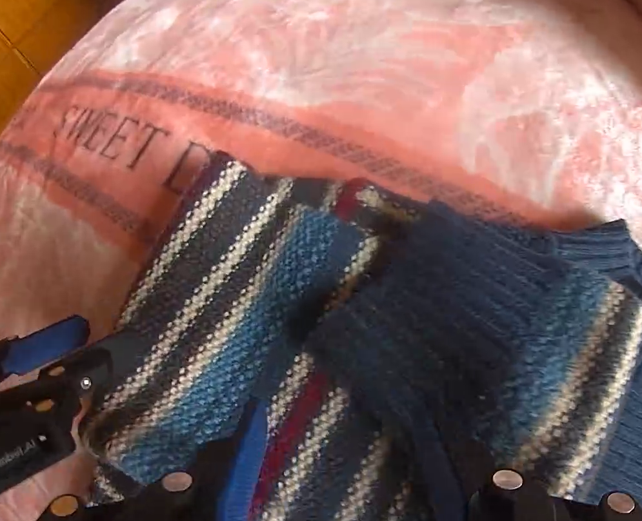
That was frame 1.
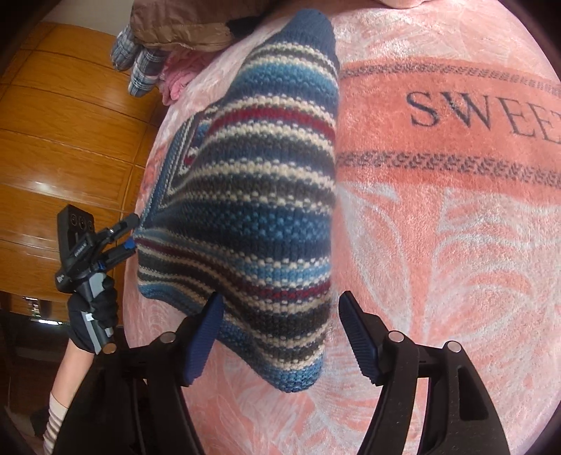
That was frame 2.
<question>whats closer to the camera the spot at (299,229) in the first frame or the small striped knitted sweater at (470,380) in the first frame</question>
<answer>The small striped knitted sweater at (470,380) in the first frame.</answer>
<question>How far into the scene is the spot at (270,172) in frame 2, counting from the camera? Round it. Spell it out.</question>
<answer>Eleven centimetres.</answer>
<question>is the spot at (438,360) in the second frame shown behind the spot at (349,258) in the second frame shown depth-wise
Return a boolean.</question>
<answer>False</answer>
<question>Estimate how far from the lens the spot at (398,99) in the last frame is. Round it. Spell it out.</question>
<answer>Fourteen centimetres.</answer>
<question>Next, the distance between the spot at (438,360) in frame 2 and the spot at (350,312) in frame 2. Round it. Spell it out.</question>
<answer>Five centimetres.</answer>
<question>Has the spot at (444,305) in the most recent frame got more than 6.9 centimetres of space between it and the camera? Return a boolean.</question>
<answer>True</answer>
